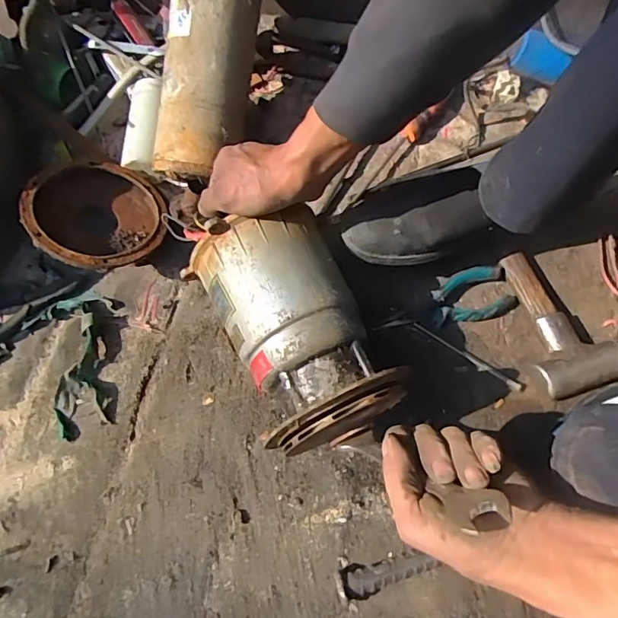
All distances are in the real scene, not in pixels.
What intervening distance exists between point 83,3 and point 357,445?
0.742 meters

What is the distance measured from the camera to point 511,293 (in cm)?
57.3

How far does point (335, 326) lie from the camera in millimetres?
425

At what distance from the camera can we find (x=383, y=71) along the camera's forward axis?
313 mm

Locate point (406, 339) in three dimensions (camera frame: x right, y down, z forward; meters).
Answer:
(0.109, 0.034, 0.545)

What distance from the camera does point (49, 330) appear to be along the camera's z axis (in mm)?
579

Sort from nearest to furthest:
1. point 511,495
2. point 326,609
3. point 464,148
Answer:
point 511,495, point 326,609, point 464,148

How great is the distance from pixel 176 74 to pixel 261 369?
339mm

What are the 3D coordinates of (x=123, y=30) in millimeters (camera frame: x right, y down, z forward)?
(-258, -388, 679)

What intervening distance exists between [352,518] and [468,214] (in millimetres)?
323

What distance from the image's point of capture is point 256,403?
1.745 feet

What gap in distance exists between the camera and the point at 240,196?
42.9cm

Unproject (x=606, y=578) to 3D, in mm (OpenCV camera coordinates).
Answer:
(169, 153, 278)

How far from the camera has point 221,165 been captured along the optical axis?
441mm

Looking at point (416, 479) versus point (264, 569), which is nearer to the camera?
point (416, 479)

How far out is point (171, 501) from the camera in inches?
19.63

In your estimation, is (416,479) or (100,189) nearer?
(416,479)

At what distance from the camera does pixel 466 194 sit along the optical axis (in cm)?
48.0

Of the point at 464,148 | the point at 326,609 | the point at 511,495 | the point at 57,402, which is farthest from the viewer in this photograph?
the point at 464,148

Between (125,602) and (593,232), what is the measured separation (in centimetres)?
70.1

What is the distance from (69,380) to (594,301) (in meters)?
0.603

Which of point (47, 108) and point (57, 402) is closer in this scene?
point (57, 402)

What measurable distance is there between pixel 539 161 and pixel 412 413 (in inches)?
11.58
